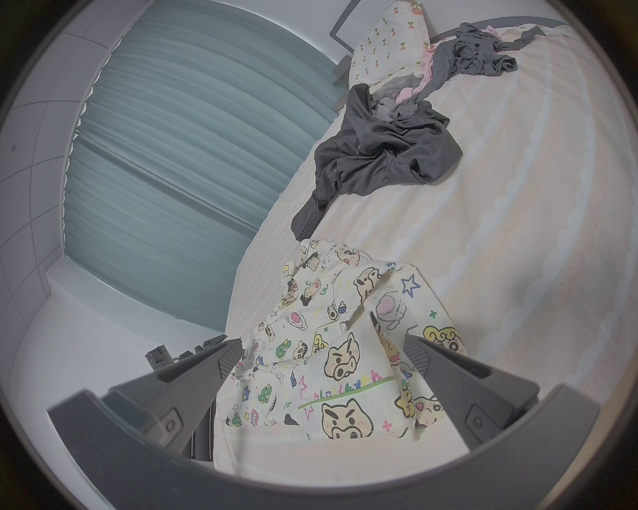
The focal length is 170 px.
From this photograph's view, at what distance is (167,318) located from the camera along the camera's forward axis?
1722mm

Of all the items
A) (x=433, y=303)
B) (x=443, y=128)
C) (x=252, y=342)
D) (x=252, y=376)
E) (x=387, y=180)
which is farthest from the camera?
(x=252, y=342)

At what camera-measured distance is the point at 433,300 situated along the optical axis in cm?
15.2

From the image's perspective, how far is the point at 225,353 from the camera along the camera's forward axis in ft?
0.236

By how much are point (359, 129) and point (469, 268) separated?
0.904 ft

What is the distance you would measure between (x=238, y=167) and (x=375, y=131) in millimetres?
1396

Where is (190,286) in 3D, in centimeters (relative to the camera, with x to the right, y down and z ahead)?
(-150.6, 36.2, 170.5)

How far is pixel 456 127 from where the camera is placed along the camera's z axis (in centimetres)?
19.3

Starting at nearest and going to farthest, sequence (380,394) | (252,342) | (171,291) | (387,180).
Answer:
1. (380,394)
2. (387,180)
3. (252,342)
4. (171,291)

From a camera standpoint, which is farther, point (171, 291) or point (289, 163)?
point (171, 291)

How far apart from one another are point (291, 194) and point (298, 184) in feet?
0.255

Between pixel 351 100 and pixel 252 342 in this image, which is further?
pixel 252 342

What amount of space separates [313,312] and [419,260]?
192 mm

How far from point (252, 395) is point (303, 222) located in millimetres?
444

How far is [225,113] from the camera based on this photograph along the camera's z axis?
101.6 cm

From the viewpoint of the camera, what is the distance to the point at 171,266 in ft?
4.975

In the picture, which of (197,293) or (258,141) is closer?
(258,141)

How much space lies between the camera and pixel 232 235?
1.568 meters

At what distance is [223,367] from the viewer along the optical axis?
70 millimetres

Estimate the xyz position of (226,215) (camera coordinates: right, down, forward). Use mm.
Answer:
(-851, -371, 1450)

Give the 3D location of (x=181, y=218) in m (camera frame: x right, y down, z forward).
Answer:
(-1.290, -0.347, 1.333)

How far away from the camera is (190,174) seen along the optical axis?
1170mm

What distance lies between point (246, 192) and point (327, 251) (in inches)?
54.16
